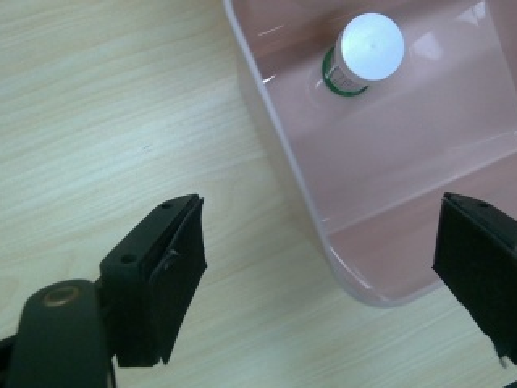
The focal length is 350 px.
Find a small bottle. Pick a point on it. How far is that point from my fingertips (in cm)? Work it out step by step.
Where the fingertips would meet: at (316, 217), depth ≈ 11.4 cm
Small bottle: at (362, 60), depth ≈ 20.8 cm
Forward = object depth - fingertip depth = 20.8 - 11.4 = 9.4 cm
Right of the fingertips ≈ 3.6 cm
Down from the fingertips ≈ -8.7 cm
Total distance = √(forward² + right² + down²) = √(9.4² + 3.6² + (-8.7)²) = 13.3 cm
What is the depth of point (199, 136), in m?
0.25
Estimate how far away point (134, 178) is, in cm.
25.0
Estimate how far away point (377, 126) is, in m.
0.27
